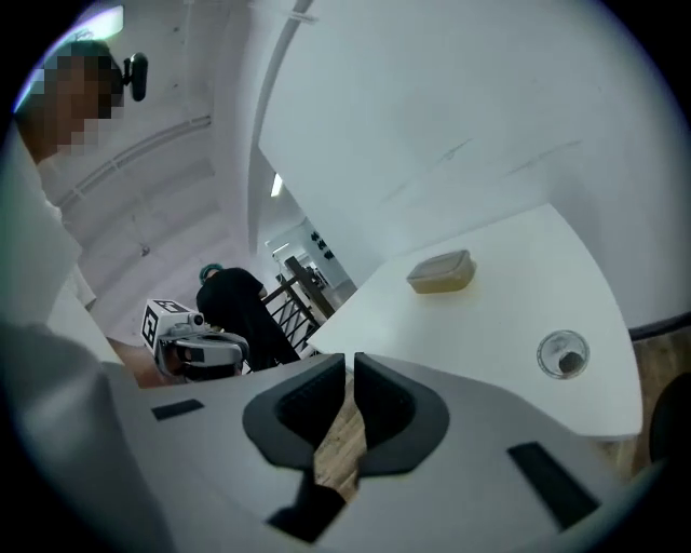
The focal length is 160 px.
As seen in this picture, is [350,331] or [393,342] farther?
[350,331]

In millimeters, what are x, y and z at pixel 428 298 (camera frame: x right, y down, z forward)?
(205, 60, 385)

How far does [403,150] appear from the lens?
52.1 cm

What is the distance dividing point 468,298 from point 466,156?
1.546 feet

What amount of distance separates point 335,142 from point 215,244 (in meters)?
4.059

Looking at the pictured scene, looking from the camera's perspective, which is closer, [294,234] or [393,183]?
[393,183]

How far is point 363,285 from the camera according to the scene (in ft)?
2.718

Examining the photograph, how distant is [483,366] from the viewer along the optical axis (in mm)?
165

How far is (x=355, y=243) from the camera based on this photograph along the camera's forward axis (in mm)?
1034

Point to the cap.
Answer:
(563,353)

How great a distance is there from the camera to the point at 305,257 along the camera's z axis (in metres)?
5.037

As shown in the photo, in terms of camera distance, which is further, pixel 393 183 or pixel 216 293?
pixel 216 293

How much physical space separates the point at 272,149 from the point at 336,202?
0.750m

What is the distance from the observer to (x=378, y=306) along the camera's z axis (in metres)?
0.532

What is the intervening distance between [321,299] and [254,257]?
2.756 meters

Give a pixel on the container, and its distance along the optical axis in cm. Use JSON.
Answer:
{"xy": [441, 270], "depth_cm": 35.2}

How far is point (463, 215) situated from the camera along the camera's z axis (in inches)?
20.14

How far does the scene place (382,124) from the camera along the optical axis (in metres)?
0.500

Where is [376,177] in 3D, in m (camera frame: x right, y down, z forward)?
(0.134, -0.442, 0.673)
